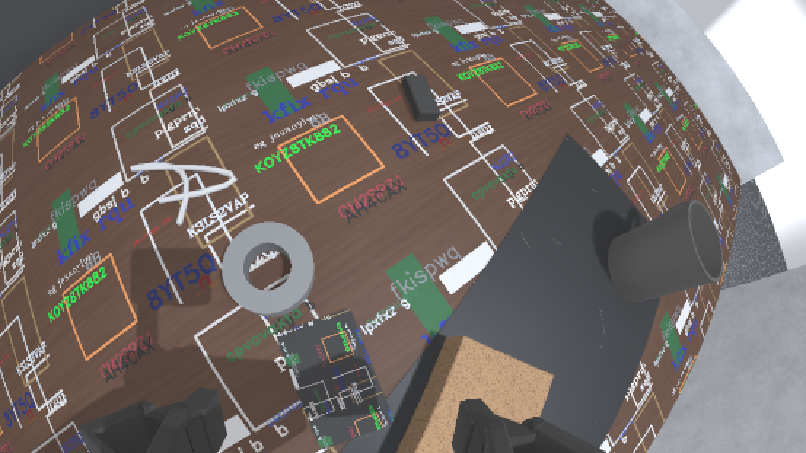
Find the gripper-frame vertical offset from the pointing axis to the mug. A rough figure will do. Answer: up by 52 mm
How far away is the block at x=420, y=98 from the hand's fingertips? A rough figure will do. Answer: roughly 262 mm
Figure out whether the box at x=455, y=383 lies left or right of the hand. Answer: right
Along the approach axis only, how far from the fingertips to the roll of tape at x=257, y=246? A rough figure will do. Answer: roughly 108 mm
